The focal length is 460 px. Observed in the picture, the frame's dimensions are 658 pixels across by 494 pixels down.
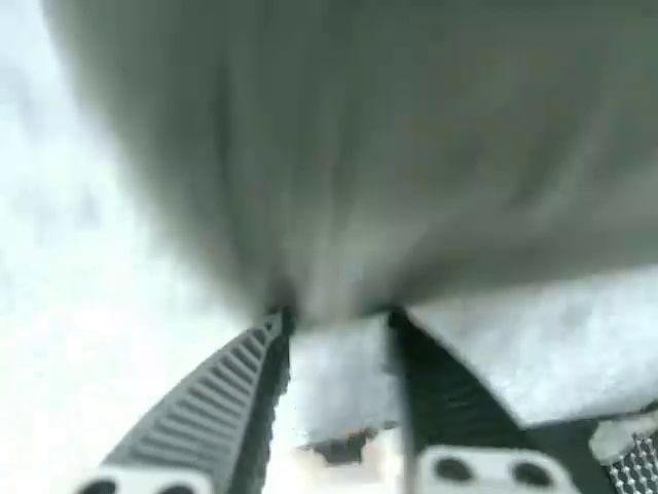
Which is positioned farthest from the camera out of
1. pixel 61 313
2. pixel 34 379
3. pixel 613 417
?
pixel 613 417

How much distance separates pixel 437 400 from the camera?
0.094 m

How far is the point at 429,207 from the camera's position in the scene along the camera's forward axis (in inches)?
4.97

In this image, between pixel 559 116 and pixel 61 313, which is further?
pixel 61 313

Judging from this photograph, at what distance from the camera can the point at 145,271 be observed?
0.442ft

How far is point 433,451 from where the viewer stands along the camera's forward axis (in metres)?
0.078

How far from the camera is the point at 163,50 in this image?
3.50 inches

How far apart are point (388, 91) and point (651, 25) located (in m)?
0.054

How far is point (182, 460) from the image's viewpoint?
0.256 feet

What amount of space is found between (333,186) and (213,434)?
62mm

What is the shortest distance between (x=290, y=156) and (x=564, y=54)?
0.063 meters

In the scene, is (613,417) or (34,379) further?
(613,417)

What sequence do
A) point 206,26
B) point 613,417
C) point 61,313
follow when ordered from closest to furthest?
point 206,26, point 61,313, point 613,417

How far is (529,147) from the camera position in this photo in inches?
4.54

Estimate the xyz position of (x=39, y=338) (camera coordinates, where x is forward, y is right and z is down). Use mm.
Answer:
(157, -97, 30)

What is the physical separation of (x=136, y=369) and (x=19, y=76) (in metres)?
0.119

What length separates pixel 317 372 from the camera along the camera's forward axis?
0.186m

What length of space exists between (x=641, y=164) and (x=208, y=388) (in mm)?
120

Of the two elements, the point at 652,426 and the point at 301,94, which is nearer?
the point at 301,94

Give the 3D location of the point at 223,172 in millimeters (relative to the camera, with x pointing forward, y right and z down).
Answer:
(113, -25, -18)

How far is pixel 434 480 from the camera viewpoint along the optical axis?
7.3 centimetres

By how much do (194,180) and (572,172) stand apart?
3.80 inches

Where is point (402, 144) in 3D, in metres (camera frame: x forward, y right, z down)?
(0.111, 0.018, -0.025)
